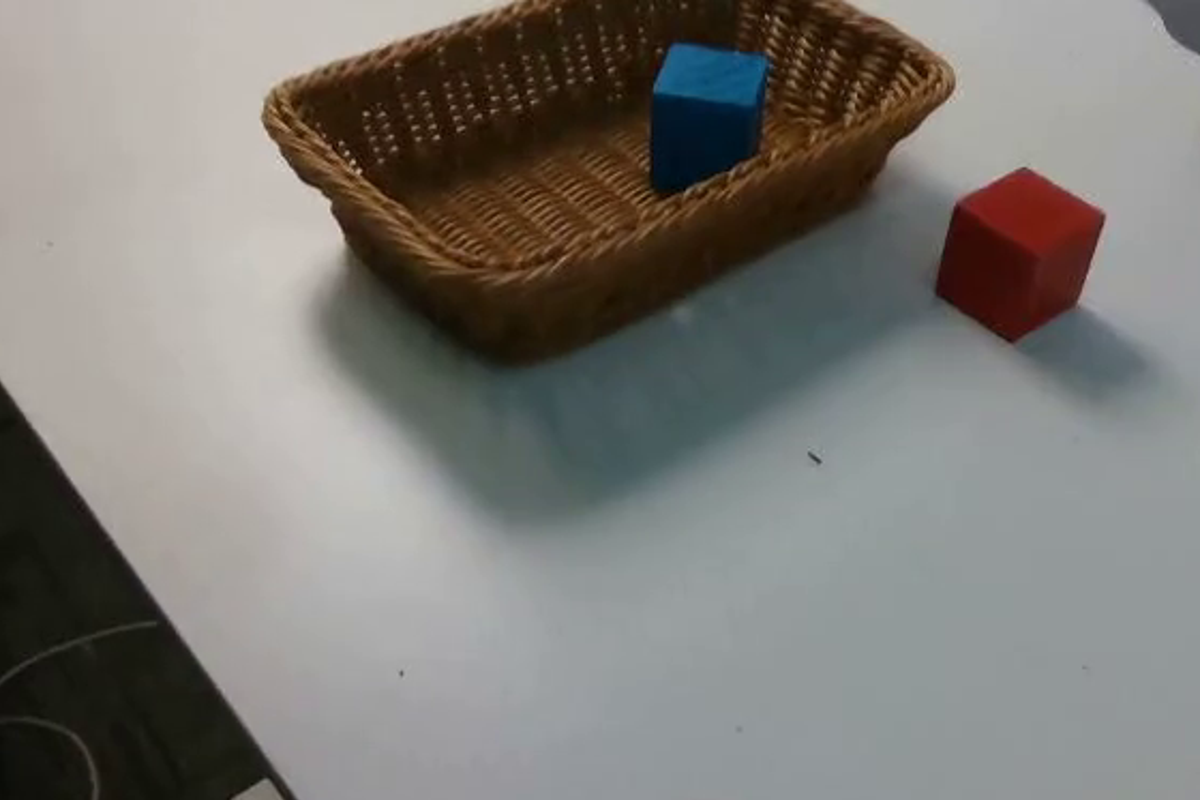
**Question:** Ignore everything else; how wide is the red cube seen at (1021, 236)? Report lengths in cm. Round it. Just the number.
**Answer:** 7

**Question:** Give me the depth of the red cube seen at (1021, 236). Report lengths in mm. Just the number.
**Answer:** 578

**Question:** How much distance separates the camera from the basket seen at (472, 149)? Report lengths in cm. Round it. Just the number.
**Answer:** 68

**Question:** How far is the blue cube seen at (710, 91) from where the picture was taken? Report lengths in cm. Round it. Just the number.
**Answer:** 62

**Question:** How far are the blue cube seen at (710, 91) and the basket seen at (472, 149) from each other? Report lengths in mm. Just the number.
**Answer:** 132

